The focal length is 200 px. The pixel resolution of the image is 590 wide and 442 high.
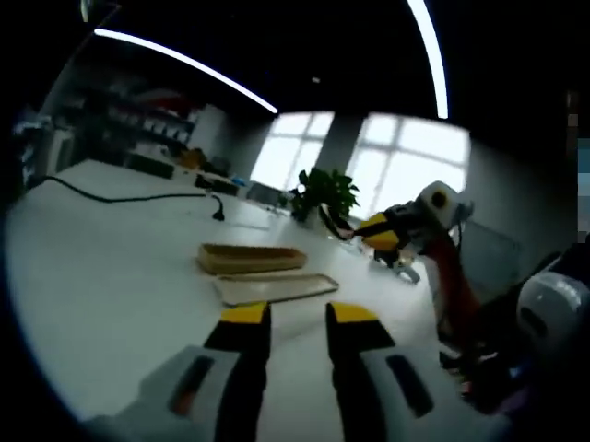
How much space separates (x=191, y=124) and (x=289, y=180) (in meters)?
2.96

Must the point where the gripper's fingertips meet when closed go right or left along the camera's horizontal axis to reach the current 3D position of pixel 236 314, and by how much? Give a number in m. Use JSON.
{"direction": "left", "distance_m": 0.032}

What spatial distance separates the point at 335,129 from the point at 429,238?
3.29 meters

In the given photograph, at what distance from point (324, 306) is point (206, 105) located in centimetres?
535.3

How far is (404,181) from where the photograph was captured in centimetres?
227.1

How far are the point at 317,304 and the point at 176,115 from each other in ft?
16.59

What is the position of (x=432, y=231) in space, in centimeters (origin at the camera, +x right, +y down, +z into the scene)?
(19.9, 2.0, 24.0)

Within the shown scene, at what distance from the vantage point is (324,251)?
0.64 meters

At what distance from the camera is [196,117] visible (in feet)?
12.59

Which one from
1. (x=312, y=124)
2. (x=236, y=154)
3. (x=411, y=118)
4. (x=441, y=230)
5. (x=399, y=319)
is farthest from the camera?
(x=236, y=154)

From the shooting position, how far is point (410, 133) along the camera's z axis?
2.27 m

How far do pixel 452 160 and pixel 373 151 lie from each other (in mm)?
1188

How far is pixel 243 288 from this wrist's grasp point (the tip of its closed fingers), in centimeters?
13.9

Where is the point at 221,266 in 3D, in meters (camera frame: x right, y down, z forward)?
(-0.107, 0.065, 0.242)

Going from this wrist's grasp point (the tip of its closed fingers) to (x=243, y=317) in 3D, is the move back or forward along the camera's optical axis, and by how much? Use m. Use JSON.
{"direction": "back", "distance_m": 0.036}

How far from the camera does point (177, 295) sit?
0.16 meters

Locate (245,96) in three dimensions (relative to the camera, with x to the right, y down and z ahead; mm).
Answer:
(-1350, -3027, 3952)

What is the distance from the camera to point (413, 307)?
36.8cm

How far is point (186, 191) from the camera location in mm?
743

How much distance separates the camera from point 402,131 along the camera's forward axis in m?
2.35

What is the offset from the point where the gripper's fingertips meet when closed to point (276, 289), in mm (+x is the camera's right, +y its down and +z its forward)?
(-33, 54, 145)

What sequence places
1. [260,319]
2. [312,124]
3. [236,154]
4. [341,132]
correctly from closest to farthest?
1. [260,319]
2. [341,132]
3. [312,124]
4. [236,154]

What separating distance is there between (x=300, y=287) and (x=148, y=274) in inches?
8.98

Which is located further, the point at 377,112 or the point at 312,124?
the point at 312,124

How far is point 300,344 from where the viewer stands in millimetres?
167

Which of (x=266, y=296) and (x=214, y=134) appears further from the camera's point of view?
(x=214, y=134)

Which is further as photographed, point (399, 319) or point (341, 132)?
point (341, 132)
